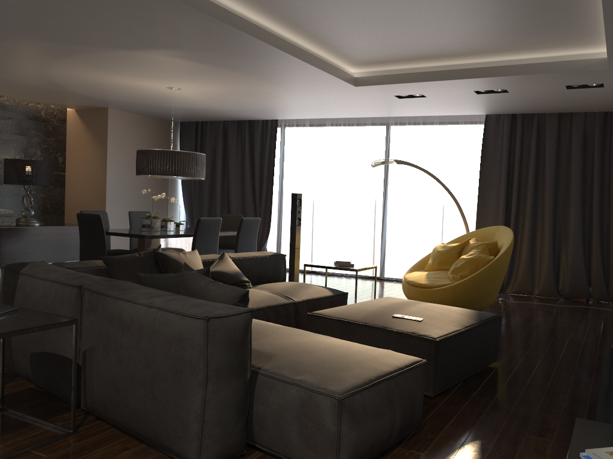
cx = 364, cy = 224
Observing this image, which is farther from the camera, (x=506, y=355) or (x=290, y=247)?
(x=290, y=247)

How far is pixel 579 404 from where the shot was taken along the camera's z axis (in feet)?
10.6

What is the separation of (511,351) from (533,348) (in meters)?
0.24

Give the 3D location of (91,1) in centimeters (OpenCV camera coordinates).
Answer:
(-189, -154, 365)

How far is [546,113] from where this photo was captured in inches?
279

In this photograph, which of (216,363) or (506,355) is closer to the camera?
(216,363)

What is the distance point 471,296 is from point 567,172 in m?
2.88

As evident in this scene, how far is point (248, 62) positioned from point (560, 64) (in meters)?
2.97

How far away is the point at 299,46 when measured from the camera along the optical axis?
508cm

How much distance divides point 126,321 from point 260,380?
0.71 metres

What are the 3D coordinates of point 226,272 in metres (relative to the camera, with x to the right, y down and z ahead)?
(-1.11, 0.39, 4.24)

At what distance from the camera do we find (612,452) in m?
1.27

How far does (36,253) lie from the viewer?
741 cm

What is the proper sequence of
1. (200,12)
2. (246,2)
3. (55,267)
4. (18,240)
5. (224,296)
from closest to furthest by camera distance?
(224,296) < (55,267) < (200,12) < (246,2) < (18,240)

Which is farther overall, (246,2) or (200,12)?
(246,2)

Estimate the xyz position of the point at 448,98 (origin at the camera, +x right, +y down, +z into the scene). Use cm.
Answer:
(101, -151, 632)

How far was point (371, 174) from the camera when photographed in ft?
27.6

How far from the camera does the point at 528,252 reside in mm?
7269

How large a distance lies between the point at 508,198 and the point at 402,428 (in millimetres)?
5405

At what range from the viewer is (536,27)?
4.32m

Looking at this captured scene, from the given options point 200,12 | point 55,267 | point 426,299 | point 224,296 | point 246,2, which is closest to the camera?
point 224,296

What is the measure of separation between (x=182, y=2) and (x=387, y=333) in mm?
2624

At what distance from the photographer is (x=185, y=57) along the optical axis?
499 cm
